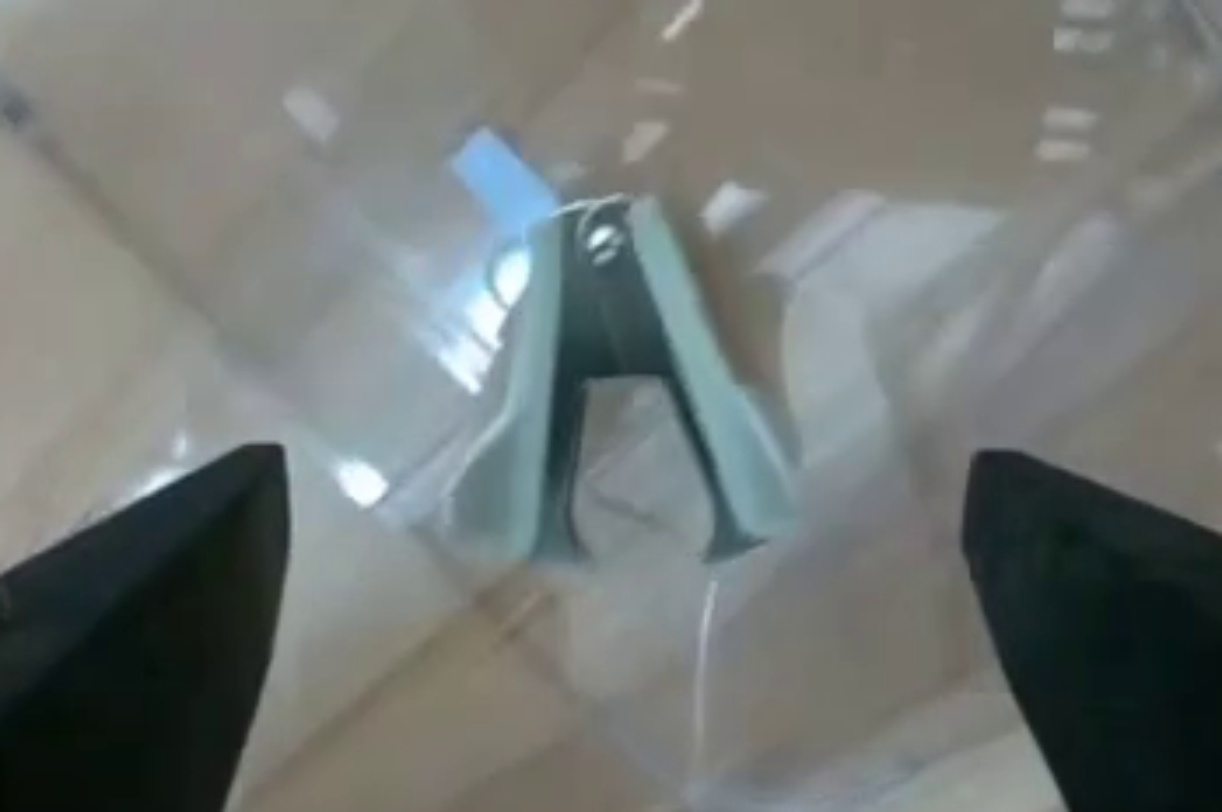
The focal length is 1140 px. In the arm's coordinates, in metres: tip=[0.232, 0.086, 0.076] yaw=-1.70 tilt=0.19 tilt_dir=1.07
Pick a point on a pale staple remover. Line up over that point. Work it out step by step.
Pale staple remover: pixel (607, 323)
Spot straight below the gripper: (676, 323)
Gap right in the image ~ -0.011 m
Gap up in the image ~ 0.000 m
Image right, in the arm's axes = (cos(yaw), sin(yaw)) = (cos(-1.70), sin(-1.70)) = (-0.129, -0.992)
Image up, in the arm's axes = (-sin(yaw), cos(yaw)) = (0.992, -0.129)
Move = gap right * image right + gap up * image up = -0.011 * (-0.129, -0.992) + 0.000 * (0.992, -0.129) = (0.001, 0.011) m
Target = tip + move = (0.232, 0.086) + (0.001, 0.011) = (0.233, 0.097) m
Length of the move = sqrt(0.001**2 + 0.011**2) = 0.011 m
Lined up to begin with (within 0.02 m)? 0.011 < 0.02, so yes
